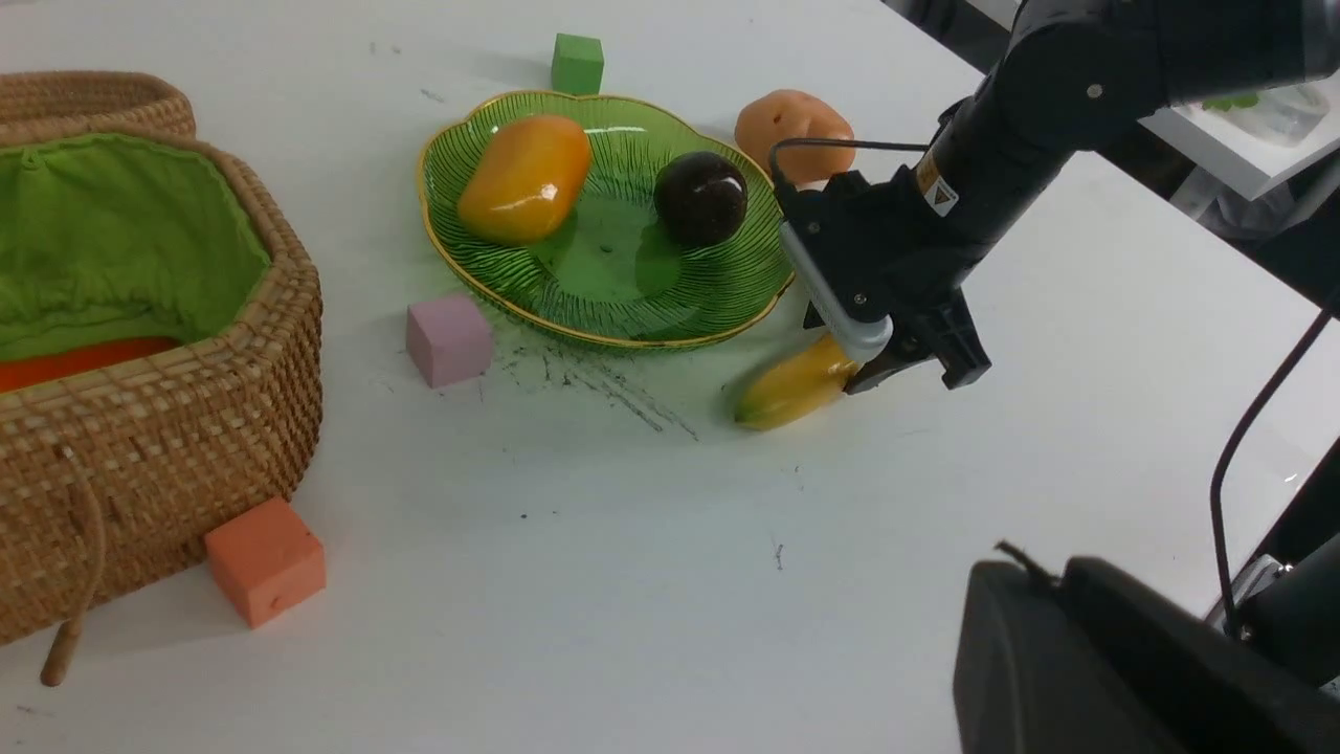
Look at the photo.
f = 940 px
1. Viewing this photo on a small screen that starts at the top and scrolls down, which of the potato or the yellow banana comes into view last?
the yellow banana
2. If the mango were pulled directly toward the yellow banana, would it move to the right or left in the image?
right
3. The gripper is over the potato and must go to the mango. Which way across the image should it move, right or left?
left
